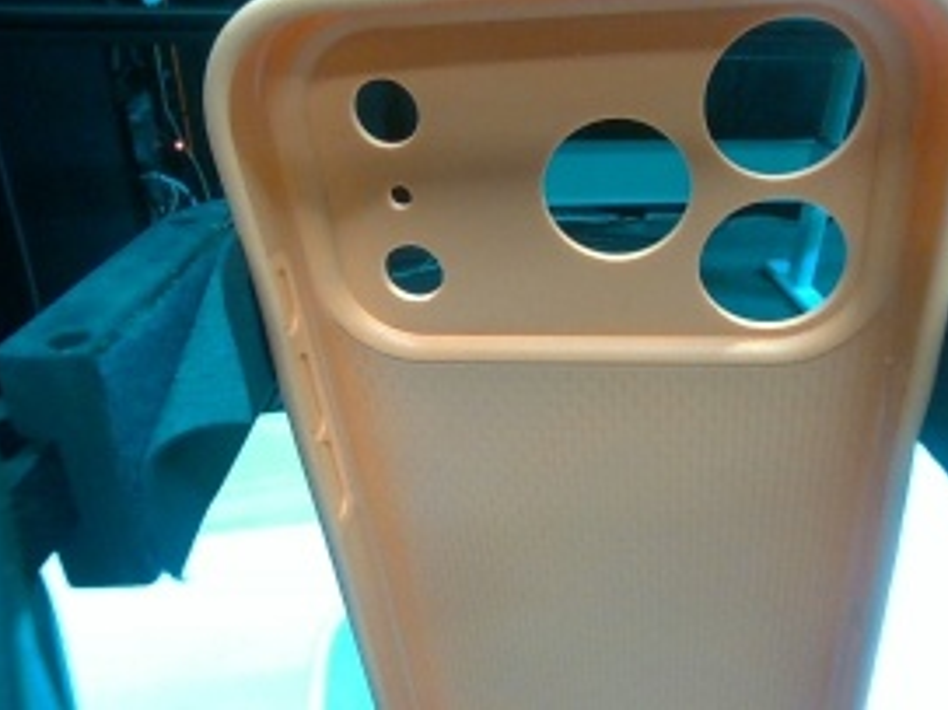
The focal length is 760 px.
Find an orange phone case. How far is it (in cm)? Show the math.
Location: (603, 396)
Edges: (267, 323), (942, 323)
Size in pixels = 942 - 267 = 675 px
Actual size ≈ 7.5 cm
Distance from the camera = focal length · actual size / size in pixels = 760 · 7.5 / 675 = 8.4 cm
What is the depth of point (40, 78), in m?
1.057
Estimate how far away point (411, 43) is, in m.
0.078
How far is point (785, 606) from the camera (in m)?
0.099
